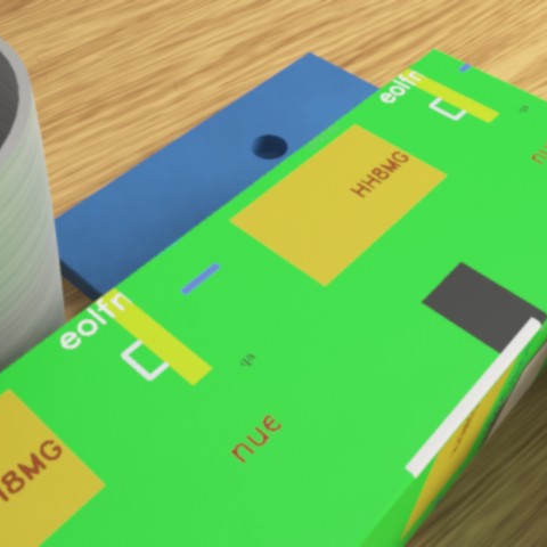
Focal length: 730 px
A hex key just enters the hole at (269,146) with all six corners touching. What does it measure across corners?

0.6 inches

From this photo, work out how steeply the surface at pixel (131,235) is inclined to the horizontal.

0°

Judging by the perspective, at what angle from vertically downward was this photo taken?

40°

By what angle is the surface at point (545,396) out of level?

0°

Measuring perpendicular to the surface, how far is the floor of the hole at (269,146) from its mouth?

0.4 inches

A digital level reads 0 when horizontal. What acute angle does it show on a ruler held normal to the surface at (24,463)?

90°

